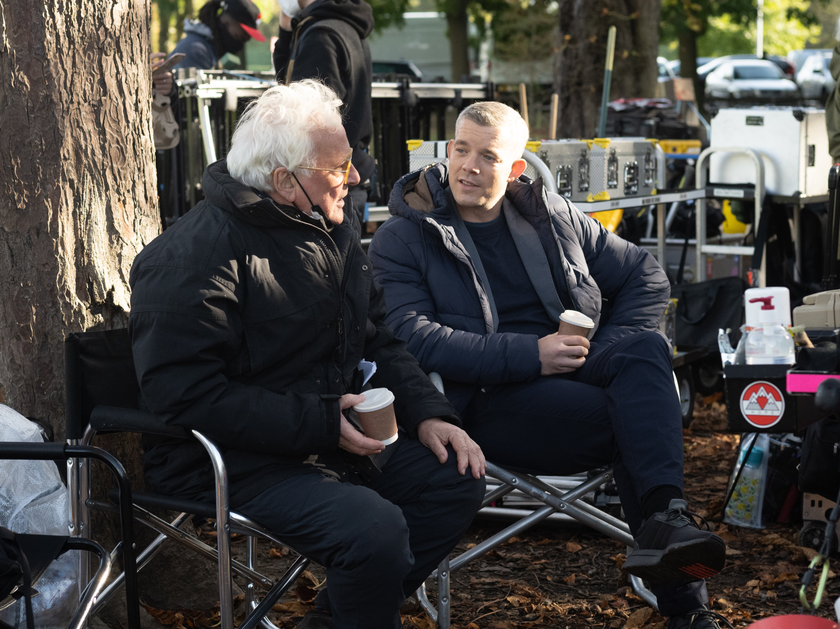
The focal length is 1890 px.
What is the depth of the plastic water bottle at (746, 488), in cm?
764.5
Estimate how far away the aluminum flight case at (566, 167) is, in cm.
955.5
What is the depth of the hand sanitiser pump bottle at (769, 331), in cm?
644.5
